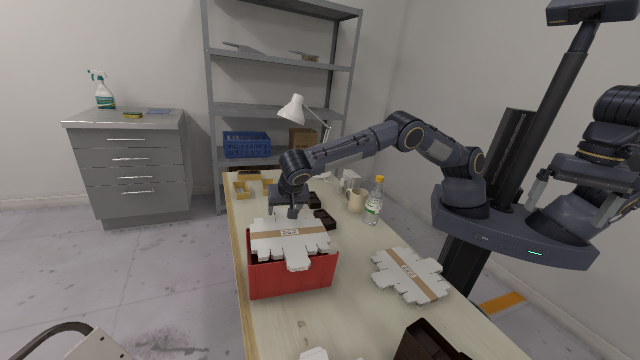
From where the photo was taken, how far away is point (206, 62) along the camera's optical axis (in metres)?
1.661

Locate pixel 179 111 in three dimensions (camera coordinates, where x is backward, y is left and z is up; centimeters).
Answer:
(-199.4, 118.0, 57.5)

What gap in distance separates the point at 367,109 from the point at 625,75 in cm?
193.3

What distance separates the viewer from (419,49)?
2.417 meters

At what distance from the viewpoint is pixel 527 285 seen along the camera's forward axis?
1.690m

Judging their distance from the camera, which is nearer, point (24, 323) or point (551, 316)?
point (24, 323)

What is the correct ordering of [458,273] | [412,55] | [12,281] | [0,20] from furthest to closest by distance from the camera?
[412,55] > [0,20] > [12,281] > [458,273]

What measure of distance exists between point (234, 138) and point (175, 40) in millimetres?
902

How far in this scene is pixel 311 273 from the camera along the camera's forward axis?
63.4 cm

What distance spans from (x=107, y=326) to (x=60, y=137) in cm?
158.5

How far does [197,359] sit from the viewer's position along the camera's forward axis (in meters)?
1.133

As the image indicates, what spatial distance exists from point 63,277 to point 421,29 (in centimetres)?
345.2

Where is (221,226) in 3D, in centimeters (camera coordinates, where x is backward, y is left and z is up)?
(-205.2, 85.1, -40.2)

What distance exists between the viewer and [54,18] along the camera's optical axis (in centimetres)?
160.1

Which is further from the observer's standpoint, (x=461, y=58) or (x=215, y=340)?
(x=461, y=58)

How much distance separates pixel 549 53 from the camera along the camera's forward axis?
1502mm

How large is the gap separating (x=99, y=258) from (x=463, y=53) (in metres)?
3.162

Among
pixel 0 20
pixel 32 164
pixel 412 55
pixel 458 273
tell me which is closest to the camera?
pixel 458 273

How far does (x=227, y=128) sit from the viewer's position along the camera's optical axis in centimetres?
232.4

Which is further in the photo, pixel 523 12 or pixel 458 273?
pixel 523 12

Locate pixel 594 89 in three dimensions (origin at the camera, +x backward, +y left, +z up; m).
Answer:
(-1.337, -1.546, 0.510)

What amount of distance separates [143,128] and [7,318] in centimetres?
118.0

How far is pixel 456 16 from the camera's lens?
2039 millimetres
